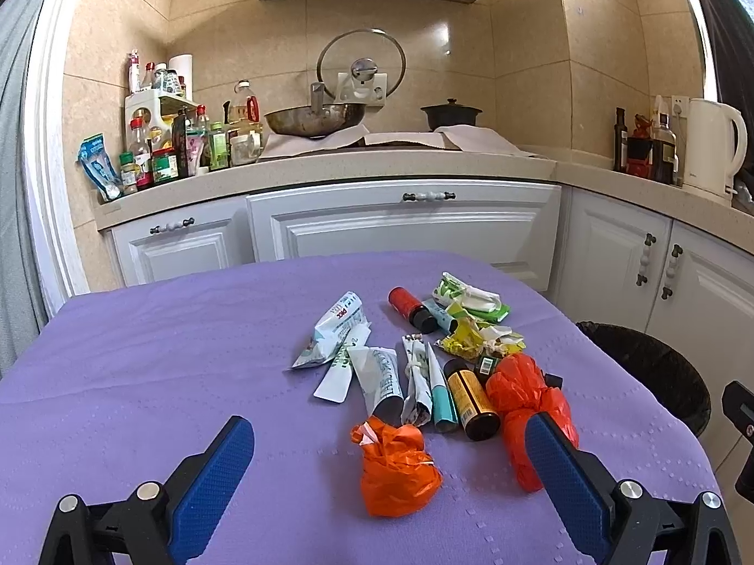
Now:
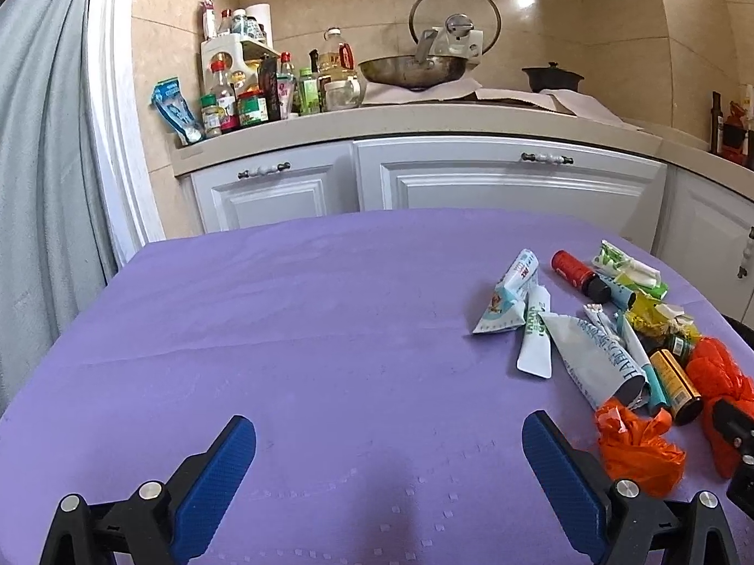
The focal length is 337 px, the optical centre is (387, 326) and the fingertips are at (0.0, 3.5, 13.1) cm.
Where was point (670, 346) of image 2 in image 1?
[478, 366]
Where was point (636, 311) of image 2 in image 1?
[456, 337]
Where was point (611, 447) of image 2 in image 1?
[364, 458]
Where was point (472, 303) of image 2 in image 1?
[302, 343]
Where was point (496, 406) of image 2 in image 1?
[290, 425]
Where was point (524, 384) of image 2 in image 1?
[319, 408]
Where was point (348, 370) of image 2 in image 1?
[195, 401]
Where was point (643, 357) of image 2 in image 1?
[438, 378]
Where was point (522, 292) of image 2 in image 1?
[341, 330]
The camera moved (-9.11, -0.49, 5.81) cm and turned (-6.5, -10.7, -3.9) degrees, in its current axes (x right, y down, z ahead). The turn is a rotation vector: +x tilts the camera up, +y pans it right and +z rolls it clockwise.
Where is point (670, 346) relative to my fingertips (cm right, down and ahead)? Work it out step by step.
Same point in image 1: (478, 366)
Lens distortion: too large to triangulate
Depth: about 18.1 cm
Right of the camera: about 20.7 cm
Down from the camera: about 1.5 cm
From the fingertips = (right, down, depth) - fingertips = (20.7, 1.5, 18.1) - (0.0, 3.5, 13.1) = (20.7, -2.0, 5.0) cm
If I closed now, would that point be between the fingertips? no
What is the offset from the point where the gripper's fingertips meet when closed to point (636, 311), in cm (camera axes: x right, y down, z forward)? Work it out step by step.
Same point in image 1: (456, 337)
Lens distortion: too large to triangulate
Depth: about 22.6 cm
Right of the camera: about 20.9 cm
Down from the camera: about -1.2 cm
From the fingertips = (right, down, depth) - fingertips = (20.9, -1.2, 22.6) - (0.0, 3.5, 13.1) = (20.9, -4.7, 9.5) cm
If I closed now, would that point be between the fingertips? no
